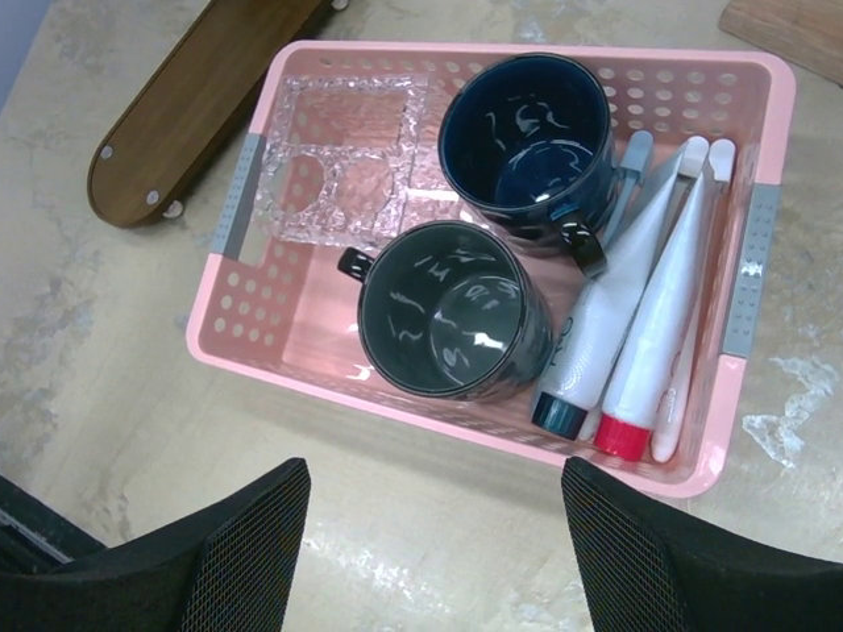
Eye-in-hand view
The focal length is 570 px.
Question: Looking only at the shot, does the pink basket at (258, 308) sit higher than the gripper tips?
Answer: Yes

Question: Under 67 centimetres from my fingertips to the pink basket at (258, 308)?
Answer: Yes

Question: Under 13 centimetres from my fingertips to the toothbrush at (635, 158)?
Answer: No

